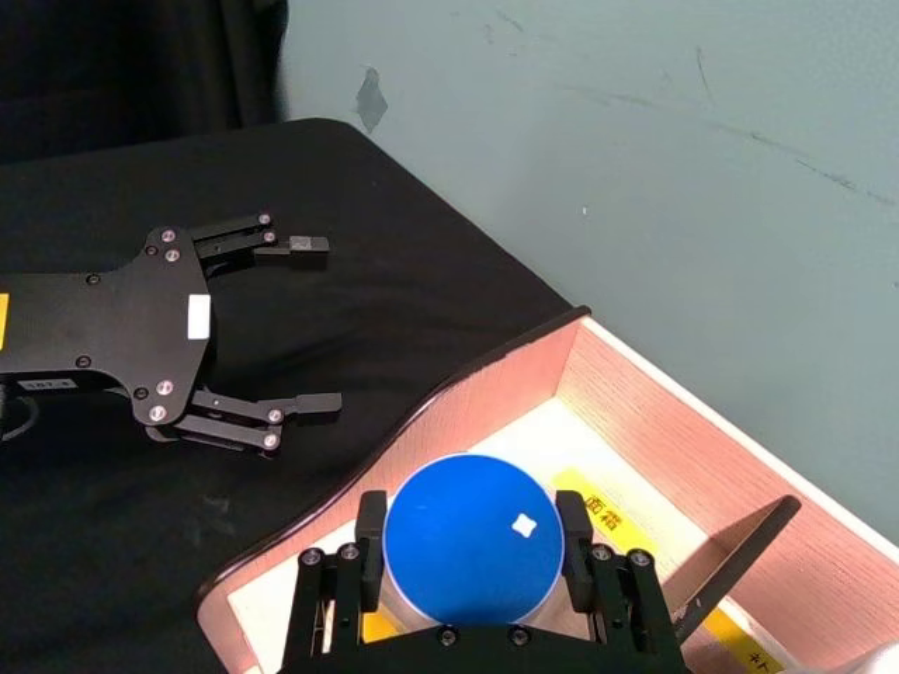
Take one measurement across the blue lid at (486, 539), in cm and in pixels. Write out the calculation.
Actual size ≈ 4.5 cm
Edges: (384, 539), (563, 539)
Size in the image = 563 - 384 = 179 px
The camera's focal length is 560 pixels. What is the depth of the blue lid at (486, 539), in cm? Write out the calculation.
Distance = focal length × actual size / size in the image = 560 × 4.5 / 179 = 14.1 cm
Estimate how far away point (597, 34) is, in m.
0.379
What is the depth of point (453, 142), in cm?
55.4
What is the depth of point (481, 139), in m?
0.518
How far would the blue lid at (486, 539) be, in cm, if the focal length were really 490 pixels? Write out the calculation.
Distance = focal length × actual size / size in the image = 490 × 4.5 / 179 = 12.3 cm
